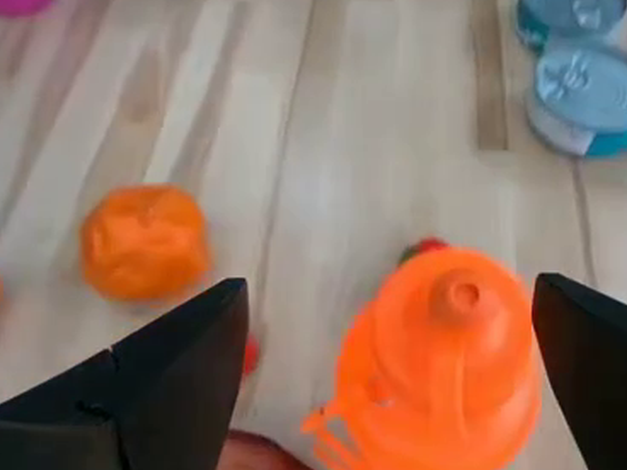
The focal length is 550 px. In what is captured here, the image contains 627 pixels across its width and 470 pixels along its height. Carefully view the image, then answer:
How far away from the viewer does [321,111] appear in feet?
1.408

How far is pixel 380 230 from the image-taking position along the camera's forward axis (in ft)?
1.225

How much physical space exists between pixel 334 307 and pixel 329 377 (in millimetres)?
44

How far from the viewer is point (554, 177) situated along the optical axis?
0.380m

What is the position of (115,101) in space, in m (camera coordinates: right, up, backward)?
(-0.158, 0.108, -0.453)

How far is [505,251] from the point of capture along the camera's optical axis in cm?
35.7

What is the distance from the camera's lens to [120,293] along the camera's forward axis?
1.083ft

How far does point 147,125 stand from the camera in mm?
437

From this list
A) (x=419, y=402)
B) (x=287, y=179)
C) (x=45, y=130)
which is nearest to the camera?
(x=419, y=402)

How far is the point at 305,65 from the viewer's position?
17.90 inches

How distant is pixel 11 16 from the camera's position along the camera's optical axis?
0.515m

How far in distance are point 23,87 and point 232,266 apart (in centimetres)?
25.4

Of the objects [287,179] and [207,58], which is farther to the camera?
[207,58]

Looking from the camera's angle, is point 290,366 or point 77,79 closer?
point 290,366

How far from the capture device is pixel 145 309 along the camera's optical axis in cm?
36.1

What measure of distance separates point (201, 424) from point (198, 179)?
1.108 ft

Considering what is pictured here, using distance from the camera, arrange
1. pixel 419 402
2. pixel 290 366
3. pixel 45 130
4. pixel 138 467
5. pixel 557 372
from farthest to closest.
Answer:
pixel 45 130, pixel 290 366, pixel 419 402, pixel 557 372, pixel 138 467

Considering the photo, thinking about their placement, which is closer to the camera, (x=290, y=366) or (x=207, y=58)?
(x=290, y=366)

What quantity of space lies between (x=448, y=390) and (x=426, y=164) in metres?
0.271

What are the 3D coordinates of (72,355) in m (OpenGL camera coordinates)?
(-0.146, -0.073, -0.351)

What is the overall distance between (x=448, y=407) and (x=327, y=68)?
354 mm

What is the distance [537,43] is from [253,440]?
1.191 ft

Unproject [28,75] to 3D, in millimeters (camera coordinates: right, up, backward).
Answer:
(-238, 134, -475)
